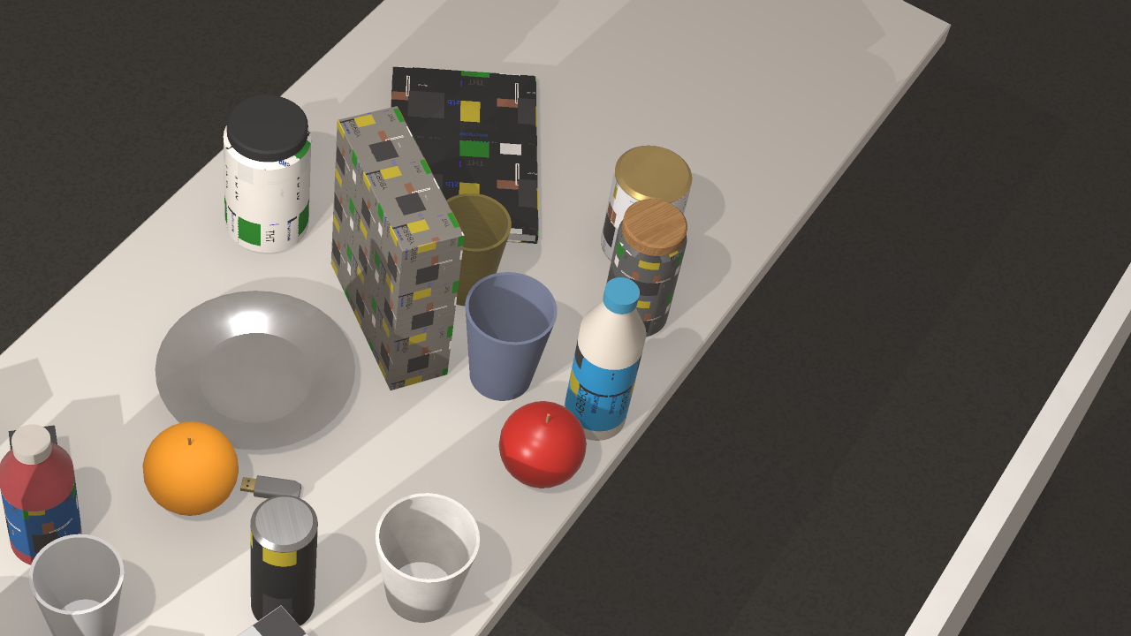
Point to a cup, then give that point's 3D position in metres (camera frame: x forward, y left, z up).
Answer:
[78, 585], at (1.667, 0.401, -0.220)

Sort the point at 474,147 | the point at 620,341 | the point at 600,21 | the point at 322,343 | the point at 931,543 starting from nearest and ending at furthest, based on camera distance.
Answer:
1. the point at 620,341
2. the point at 322,343
3. the point at 474,147
4. the point at 600,21
5. the point at 931,543

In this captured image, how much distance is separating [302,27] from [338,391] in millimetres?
1306

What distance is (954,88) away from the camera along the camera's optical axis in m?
3.106

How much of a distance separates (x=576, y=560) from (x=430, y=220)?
884mm

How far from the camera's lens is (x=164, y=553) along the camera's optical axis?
1722 mm

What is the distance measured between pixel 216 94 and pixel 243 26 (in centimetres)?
14.7

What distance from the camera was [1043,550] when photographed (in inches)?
102.31

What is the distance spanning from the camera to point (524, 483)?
5.852ft

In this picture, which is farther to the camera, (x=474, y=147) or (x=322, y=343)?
(x=474, y=147)

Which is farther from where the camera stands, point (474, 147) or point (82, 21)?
point (82, 21)

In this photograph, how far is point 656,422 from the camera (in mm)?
2650

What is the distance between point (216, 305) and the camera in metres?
1.870

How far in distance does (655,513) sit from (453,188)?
71.5 centimetres

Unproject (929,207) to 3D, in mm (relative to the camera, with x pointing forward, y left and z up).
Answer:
(2947, -530, 161)

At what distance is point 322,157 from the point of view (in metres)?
2.019

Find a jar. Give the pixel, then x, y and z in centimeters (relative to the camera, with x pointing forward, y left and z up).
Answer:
(650, 256), at (183.0, -7.7, 5.6)

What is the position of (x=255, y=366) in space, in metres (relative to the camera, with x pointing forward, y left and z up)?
(1.848, 0.283, -0.044)

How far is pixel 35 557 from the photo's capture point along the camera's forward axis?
161.0 centimetres
